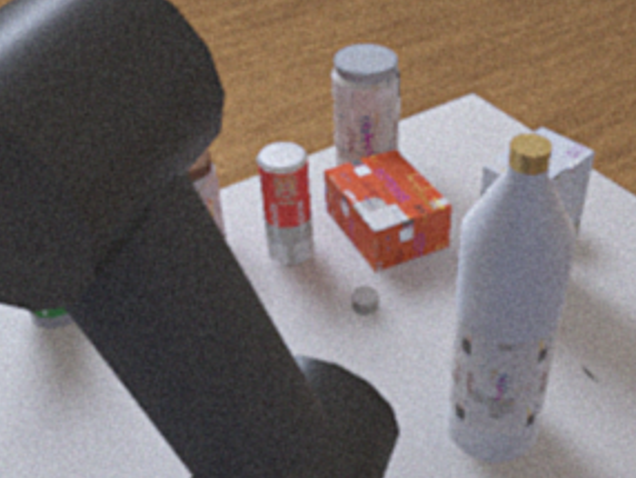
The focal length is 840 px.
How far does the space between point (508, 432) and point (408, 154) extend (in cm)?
50.6

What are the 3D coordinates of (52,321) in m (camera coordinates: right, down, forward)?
(-0.267, 0.085, 0.897)

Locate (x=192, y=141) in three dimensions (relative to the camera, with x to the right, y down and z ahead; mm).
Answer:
(-57, -45, 405)

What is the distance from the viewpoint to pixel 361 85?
3.271ft

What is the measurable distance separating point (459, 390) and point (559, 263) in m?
0.17

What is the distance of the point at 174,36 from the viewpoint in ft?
1.30

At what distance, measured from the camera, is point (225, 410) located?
1.421 feet

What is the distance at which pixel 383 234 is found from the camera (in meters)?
0.91

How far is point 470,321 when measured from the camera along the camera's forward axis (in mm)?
649

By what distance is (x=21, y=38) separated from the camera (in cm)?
35.4

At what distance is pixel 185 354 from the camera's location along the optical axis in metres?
0.41

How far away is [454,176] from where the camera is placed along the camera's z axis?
1083 mm

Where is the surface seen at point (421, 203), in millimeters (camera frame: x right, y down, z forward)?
(117, -40, 939)

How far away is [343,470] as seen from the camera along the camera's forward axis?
0.48 meters
